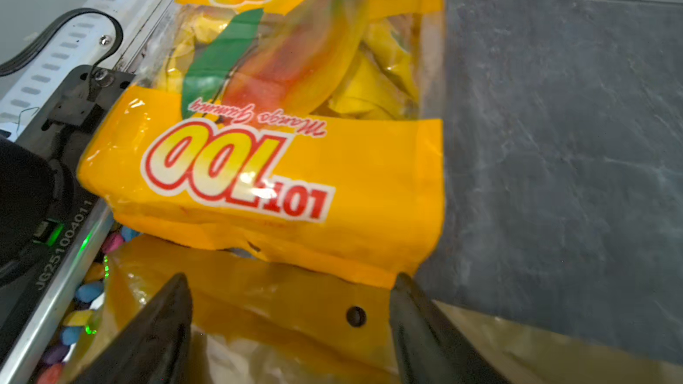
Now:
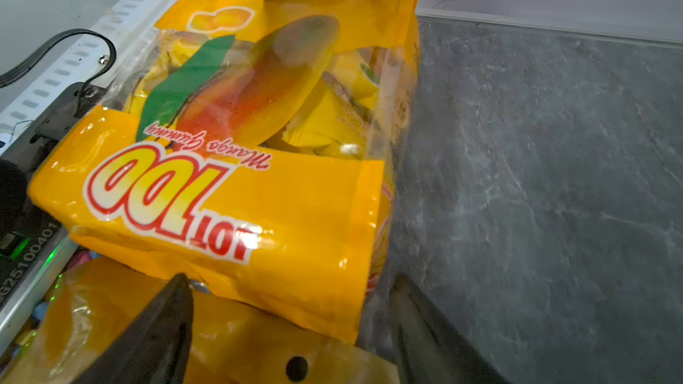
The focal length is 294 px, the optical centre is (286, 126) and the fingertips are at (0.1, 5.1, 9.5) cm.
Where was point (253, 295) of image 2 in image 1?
[311, 254]
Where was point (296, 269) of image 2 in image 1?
[371, 222]
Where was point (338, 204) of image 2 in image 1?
[402, 161]
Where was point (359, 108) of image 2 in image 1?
[390, 75]
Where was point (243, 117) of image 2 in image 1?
[288, 88]
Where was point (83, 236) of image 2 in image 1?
[129, 216]
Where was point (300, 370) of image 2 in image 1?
[359, 317]
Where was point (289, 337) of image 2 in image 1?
[341, 291]
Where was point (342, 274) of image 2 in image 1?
[417, 222]
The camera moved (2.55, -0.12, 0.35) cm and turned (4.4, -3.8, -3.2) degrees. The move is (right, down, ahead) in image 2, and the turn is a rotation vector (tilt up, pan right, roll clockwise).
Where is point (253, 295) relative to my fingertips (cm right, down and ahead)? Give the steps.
Same point in image 1: (311, 254)
Lens distortion: small
With the camera's turn undone = (311, 254) rotated by (-4.4, 3.8, 3.2) degrees = (324, 285)
Parallax in x = 324 − 253 = 71 px
Pixels from centre = 324 − 286 = 38 px
Depth = (focal length × move right − pixels from centre × move ahead) / parallax = (294 × 2.55 − 38 × 0.35) / 71 = (749.7 − 13.3) / 71 = 736.4 / 71 = 10.4 cm
Right of the camera ≈ -1.2 cm
Down from the camera ≈ 5.6 cm
Offset = (right, down, depth) − fingertips = (-1.2, 5.6, 10.4) − (0.1, 5.1, 9.5) = (-1.3, 0.5, 0.9) cm
Would the fingertips close on that exact spot? maybe
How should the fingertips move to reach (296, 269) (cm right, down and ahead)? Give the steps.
Same point in image 1: (371, 222)
Lens distortion: small
With the camera's turn undone = (371, 222) rotated by (-4.4, 3.8, 3.2) degrees = (389, 256)
Parallax in x = 389 − 296 = 93 px
Pixels from centre = 389 − 286 = 103 px
Depth = (focal length × move right − pixels from centre × move ahead) / parallax = (294 × 2.55 − 103 × 0.35) / 93 = (749.7 − 36.05) / 93 = 713.65 / 93 = 7.7 cm
Right of the camera ≈ 0.3 cm
Down from the camera ≈ 3.5 cm
Offset = (right, down, depth) − fingertips = (0.3, 3.5, 7.7) − (0.1, 5.1, 9.5) = (0.2, -1.6, -1.8) cm
Would the fingertips close on that exact spot? no
